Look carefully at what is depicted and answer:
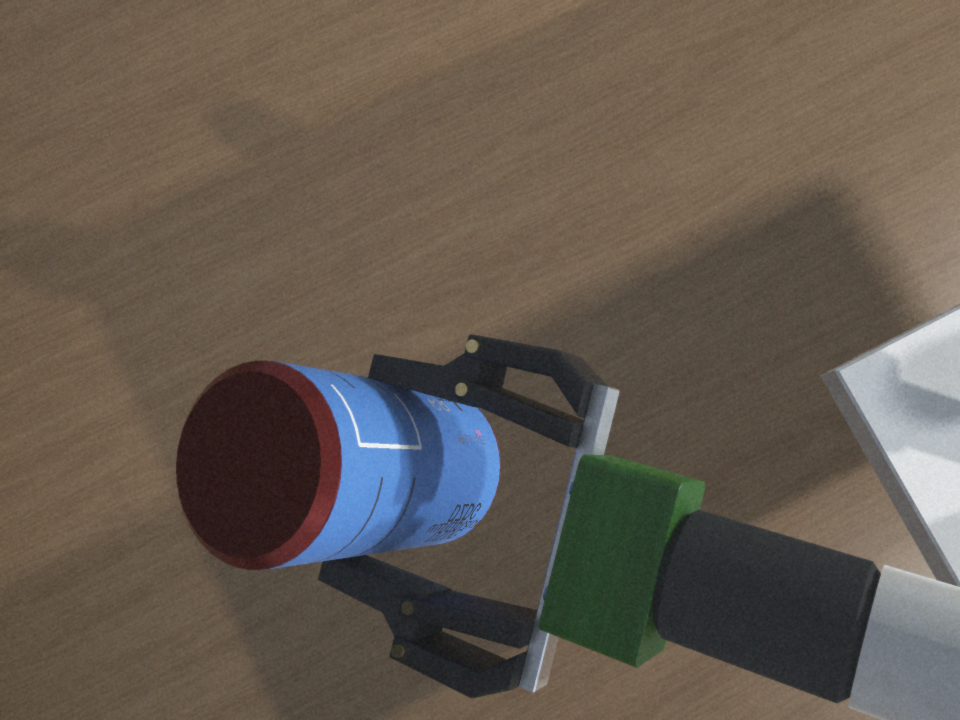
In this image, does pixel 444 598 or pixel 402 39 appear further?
pixel 402 39

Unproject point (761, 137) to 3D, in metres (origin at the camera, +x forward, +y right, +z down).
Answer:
(1.429, 0.447, -0.354)

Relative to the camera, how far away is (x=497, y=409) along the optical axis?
0.297 metres

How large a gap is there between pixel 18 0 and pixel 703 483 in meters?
1.552

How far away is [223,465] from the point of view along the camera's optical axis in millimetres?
285

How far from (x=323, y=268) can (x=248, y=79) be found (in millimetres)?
336

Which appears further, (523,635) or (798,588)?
(523,635)

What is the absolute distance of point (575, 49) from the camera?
1450 mm

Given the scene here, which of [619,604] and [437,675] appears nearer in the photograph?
[619,604]

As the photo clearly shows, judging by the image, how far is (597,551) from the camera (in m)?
0.273

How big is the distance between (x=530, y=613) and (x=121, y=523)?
1169mm

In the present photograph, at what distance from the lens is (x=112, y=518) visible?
1326 mm

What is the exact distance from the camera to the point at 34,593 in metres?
1.308

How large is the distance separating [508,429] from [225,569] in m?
0.463

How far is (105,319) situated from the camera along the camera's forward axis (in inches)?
54.06

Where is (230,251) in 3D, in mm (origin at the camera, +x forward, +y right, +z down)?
(1392, -386, -168)

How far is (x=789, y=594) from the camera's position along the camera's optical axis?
246 millimetres
